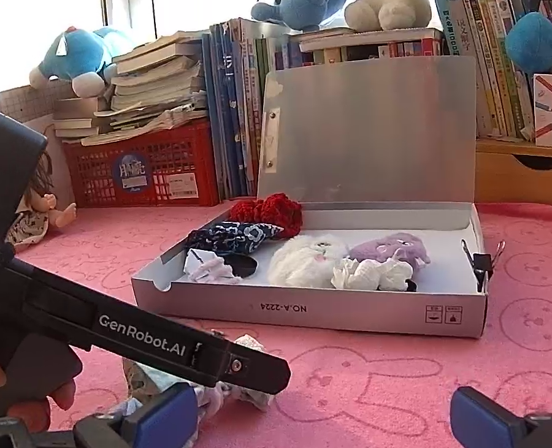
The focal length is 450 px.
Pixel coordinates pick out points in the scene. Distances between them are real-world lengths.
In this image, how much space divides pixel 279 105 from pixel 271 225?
24.2cm

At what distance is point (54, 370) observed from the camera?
19.0 cm

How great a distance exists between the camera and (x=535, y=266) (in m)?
0.394

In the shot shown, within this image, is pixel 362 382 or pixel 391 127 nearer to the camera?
pixel 362 382

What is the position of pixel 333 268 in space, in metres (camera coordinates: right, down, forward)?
(0.046, 0.035, 0.361)

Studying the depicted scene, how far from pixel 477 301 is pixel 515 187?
31.8 cm

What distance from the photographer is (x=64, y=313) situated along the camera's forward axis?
16.4 cm

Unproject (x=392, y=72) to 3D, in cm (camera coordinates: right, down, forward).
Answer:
(15.2, -20.9, 58.5)

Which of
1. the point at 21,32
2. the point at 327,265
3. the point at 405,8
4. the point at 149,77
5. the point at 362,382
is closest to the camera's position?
the point at 362,382

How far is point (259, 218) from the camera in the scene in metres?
0.530

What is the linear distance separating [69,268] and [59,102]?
475mm

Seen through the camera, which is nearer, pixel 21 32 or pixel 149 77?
pixel 149 77

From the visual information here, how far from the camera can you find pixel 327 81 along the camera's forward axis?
0.637 meters

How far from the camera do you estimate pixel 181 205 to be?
2.583ft

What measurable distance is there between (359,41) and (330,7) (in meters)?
0.120

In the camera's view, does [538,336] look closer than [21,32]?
Yes

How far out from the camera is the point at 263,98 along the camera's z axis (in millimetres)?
702

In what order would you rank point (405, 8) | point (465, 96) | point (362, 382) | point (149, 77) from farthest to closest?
point (149, 77) > point (405, 8) > point (465, 96) > point (362, 382)

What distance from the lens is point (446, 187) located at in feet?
1.798

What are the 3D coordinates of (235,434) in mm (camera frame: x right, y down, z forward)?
(-26, 121, 245)

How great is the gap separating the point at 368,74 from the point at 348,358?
43.4cm

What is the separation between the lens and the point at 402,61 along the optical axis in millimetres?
575

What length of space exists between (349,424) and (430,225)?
1.037 ft
